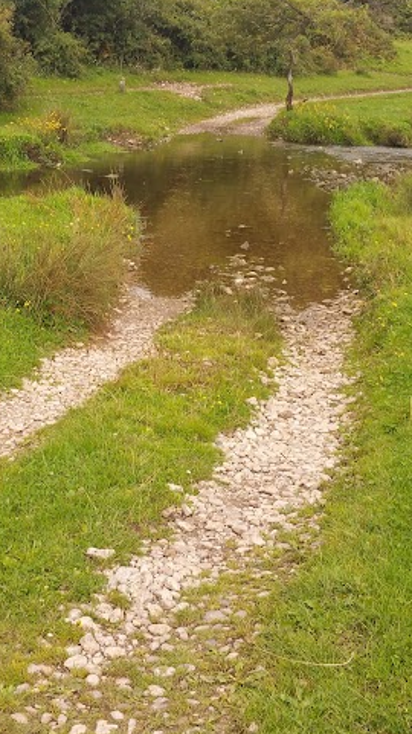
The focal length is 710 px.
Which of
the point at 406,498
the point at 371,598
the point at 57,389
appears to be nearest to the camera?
the point at 371,598

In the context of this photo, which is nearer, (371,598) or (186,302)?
(371,598)

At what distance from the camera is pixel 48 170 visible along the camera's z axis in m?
25.1

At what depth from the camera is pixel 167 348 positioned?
1215cm

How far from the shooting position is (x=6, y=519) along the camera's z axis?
25.0 ft

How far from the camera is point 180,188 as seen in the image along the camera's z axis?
2344 cm

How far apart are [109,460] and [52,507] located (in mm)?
1099

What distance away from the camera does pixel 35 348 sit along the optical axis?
1185 centimetres

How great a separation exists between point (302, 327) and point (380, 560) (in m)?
7.18

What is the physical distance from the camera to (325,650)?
19.9ft

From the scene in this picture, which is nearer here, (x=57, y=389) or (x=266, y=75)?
(x=57, y=389)

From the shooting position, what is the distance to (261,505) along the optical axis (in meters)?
8.49

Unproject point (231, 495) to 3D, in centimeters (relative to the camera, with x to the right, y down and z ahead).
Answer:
(30, 149, 864)

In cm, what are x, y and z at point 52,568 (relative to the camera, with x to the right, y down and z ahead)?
(-148, 192, 713)

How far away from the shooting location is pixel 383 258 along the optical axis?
15.5 meters

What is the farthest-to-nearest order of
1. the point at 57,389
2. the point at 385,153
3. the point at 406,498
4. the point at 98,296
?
the point at 385,153 → the point at 98,296 → the point at 57,389 → the point at 406,498

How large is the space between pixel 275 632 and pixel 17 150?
22919 millimetres

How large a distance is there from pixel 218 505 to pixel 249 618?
1.83m

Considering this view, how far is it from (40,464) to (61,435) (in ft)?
2.41

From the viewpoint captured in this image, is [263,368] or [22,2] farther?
[22,2]

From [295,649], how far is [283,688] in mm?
419

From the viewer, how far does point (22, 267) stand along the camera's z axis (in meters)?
12.7

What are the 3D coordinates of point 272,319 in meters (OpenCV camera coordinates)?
(1.27, -0.93, 13.68)
